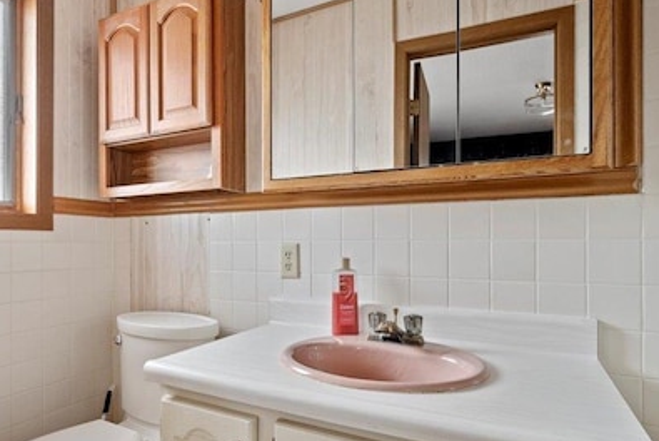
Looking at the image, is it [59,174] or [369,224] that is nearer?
[369,224]

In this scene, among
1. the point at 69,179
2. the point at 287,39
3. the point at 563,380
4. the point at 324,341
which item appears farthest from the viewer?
the point at 69,179

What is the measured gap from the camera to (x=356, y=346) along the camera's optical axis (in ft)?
3.74

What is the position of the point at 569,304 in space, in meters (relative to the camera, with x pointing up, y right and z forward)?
(-0.21, 0.60, 1.09)

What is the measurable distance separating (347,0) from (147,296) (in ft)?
4.49

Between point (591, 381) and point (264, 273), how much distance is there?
3.26 ft

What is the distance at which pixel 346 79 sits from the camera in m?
1.32

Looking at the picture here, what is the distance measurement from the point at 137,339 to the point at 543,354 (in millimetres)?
1291

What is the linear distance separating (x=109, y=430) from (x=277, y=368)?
811 mm

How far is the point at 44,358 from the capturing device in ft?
5.02

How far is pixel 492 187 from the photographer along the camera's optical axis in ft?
3.85

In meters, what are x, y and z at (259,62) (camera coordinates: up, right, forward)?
(0.57, -0.26, 1.58)

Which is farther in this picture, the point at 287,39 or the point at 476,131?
the point at 287,39

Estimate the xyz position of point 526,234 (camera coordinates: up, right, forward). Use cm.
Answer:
(-4, 51, 115)

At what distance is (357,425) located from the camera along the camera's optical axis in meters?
0.72

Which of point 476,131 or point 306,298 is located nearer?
point 476,131

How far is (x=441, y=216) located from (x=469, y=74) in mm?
381

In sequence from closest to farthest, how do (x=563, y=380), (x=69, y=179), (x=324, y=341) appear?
(x=563, y=380) < (x=324, y=341) < (x=69, y=179)

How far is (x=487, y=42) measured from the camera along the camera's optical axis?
1138 millimetres

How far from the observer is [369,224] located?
1.33 metres

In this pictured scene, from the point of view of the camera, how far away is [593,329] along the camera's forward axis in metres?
1.04

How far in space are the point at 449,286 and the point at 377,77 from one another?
63cm

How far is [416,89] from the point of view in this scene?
3.98ft
